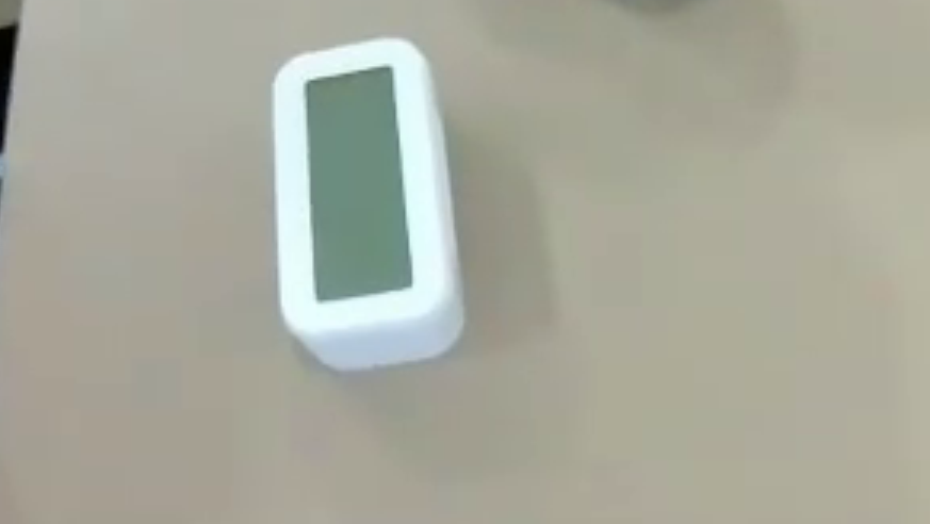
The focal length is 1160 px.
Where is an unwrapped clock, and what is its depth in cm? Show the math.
Position in the image: (369, 199)
Opposite edges: (345, 50), (377, 364)
Span in the image = √((377 − 345)² + (364 − 50)²) = 316 px
Physical span ≈ 14.1 cm
Depth = focal length × physical span / span in the image = 1160 × 14.1 / 316 = 51.8 cm
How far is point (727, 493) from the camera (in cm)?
44.5
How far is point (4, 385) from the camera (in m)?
0.528
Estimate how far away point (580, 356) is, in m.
0.481
